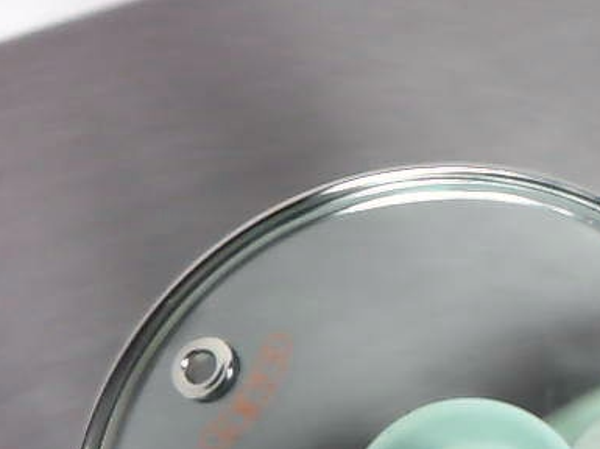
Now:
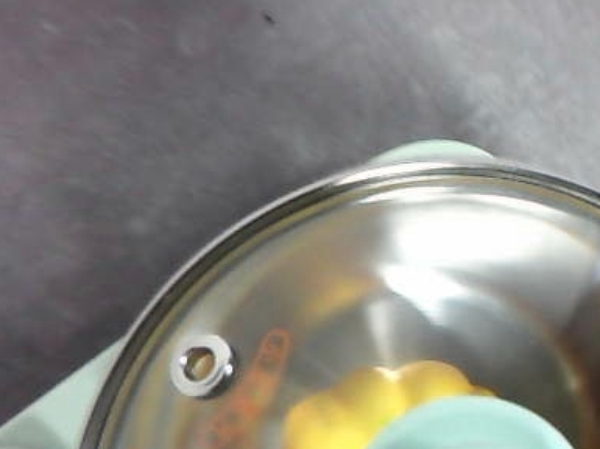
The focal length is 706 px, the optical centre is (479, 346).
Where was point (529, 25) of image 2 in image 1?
out of view
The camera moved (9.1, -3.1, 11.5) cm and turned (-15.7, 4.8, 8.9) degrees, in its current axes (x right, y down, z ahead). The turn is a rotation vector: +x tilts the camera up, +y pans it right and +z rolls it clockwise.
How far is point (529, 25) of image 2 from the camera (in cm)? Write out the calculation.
Match in image 1: out of view, so can't triangulate
Depth ≈ 33.2 cm
